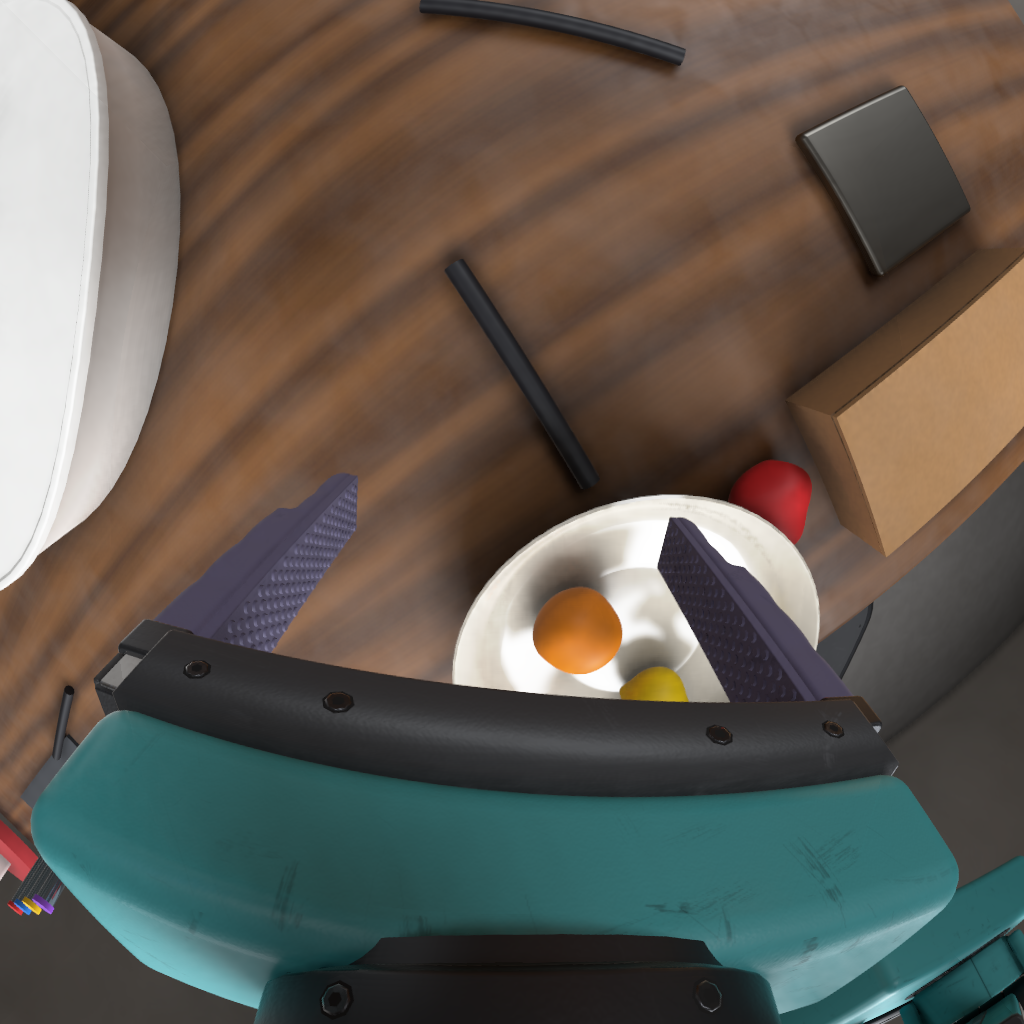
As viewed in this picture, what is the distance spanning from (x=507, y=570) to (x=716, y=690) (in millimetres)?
188

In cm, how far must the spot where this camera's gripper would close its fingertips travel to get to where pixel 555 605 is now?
8.6

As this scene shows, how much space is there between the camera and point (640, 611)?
1.021 feet

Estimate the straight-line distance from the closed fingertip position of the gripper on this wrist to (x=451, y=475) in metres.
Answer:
0.091

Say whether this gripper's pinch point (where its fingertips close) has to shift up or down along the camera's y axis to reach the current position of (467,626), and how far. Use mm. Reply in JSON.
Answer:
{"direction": "down", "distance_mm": 55}

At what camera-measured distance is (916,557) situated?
1.011 ft

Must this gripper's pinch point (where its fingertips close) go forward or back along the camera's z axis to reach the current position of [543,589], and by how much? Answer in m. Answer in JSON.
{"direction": "forward", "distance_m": 0.090}

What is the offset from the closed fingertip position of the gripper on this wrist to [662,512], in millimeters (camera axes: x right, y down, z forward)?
(83, -4, 65)

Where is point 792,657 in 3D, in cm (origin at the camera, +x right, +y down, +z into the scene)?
(7.1, 3.7, 11.2)

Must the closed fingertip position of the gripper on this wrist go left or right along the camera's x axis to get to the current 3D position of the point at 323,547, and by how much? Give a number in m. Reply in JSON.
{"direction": "left", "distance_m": 0.064}

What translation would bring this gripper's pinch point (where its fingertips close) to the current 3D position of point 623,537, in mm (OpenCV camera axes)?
(63, 10, 78)

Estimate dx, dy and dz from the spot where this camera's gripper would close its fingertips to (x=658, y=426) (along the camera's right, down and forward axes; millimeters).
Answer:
(82, -53, 70)

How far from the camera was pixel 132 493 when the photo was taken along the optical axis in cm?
29.1

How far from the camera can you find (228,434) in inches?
10.97

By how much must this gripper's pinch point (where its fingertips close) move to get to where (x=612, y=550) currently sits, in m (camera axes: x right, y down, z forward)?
(0.058, 0.018, 0.083)

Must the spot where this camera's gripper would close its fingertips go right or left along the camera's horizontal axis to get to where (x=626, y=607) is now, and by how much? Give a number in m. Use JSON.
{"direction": "right", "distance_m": 0.071}

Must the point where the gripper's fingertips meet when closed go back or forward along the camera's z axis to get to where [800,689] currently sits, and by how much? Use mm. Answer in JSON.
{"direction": "back", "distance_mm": 107}

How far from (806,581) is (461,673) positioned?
0.201 metres

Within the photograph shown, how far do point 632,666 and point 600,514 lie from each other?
0.421 feet

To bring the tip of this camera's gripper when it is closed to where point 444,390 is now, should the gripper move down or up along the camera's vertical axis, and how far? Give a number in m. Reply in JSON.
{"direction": "up", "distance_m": 0.071}
